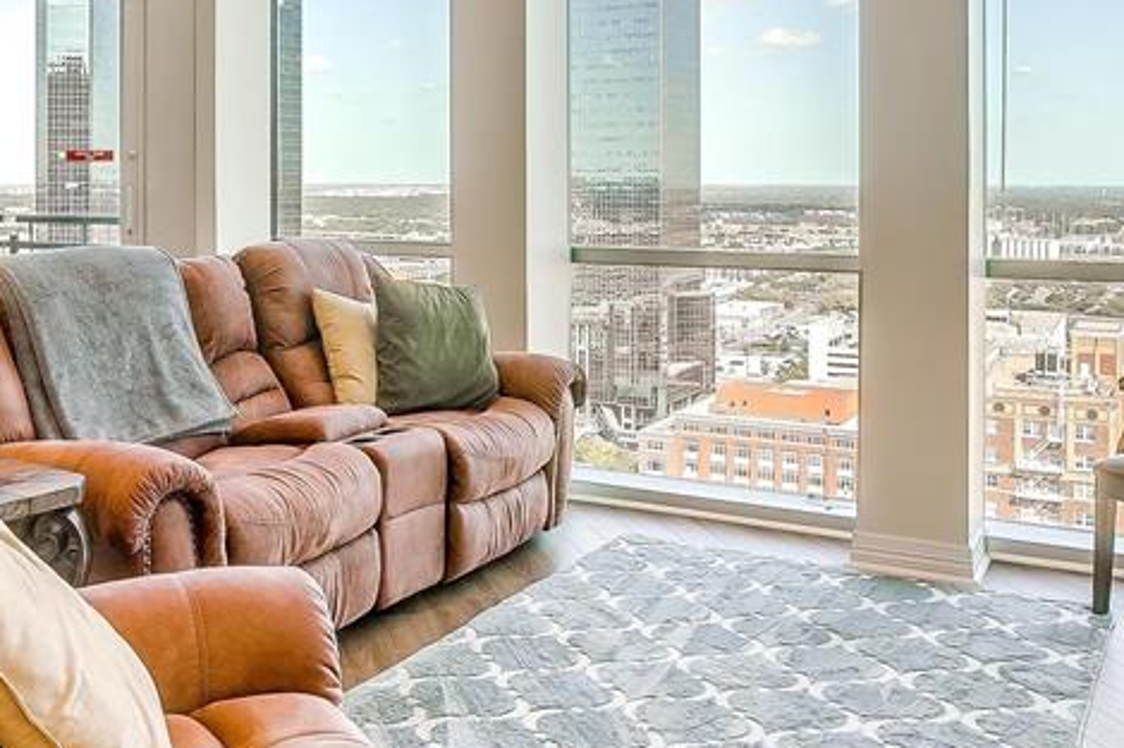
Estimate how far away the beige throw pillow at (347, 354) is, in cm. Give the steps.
Opposite edges: (342, 294), (344, 404)
True span ≈ 34.0 cm
Span in pixels = √((344 − 342)² + (404 − 294)²) = 110 px
Focal length ≈ 1260 px
Depth = focal length × true span / span in pixels = 1260 × 34.0 / 110 = 389.5 cm
